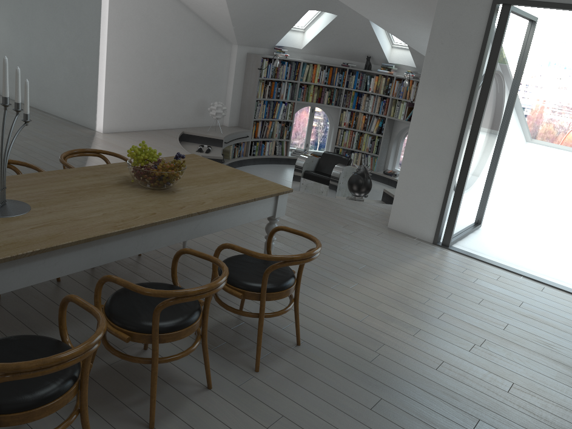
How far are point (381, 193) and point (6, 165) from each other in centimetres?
779

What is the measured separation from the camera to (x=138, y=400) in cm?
271

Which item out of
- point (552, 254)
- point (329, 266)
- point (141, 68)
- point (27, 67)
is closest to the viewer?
point (329, 266)

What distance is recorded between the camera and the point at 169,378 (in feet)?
9.54

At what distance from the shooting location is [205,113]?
377 inches

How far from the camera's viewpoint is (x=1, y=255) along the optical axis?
2.23m

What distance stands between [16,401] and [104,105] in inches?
260

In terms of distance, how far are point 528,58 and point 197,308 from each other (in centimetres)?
2128

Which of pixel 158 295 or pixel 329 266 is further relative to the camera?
pixel 329 266

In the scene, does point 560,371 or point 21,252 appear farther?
point 560,371

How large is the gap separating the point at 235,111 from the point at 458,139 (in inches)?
221

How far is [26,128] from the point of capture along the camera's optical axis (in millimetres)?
7589

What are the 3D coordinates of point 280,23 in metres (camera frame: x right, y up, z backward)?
(-0.09, 3.26, -9.12)

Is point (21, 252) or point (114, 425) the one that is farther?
point (114, 425)

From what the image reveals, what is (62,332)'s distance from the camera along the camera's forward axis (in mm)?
2314

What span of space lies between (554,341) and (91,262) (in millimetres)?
3264

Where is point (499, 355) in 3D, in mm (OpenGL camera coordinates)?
(1437, -946, -3650)

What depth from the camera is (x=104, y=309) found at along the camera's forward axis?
2609 millimetres

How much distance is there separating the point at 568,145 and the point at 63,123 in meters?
18.5

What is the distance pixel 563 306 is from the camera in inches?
179

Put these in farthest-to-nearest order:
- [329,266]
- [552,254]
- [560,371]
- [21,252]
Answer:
[552,254] → [329,266] → [560,371] → [21,252]

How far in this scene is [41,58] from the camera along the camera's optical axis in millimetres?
8634

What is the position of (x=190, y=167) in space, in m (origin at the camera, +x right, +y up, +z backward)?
(-0.70, 0.34, -3.93)
